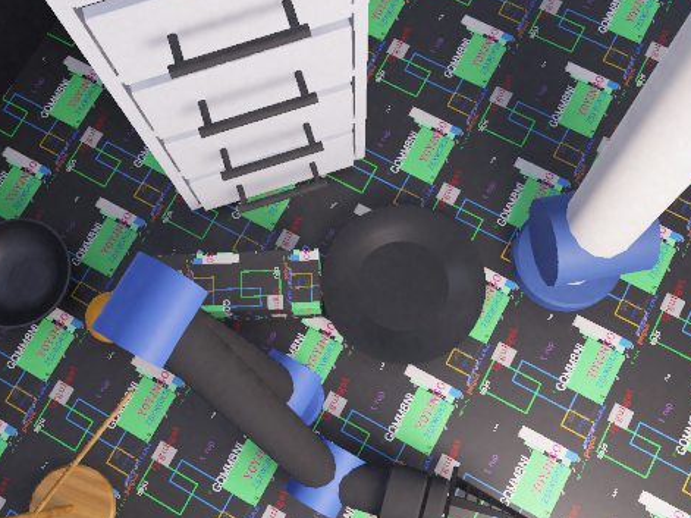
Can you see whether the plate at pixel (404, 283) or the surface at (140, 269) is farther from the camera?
The plate at pixel (404, 283) is further.
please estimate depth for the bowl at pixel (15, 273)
99.5cm.
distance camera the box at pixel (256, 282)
The camera is 91.7cm from the box at pixel (256, 282).
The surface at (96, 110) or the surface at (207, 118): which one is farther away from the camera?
Probably the surface at (96, 110).
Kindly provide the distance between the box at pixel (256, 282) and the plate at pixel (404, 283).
Best guess: 19.4cm.
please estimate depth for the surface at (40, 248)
The surface at (40, 248) sits about 99.9cm away.
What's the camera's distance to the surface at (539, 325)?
I'd estimate 97.3cm.
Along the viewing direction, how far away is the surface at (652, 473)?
I'd estimate 92.9cm.
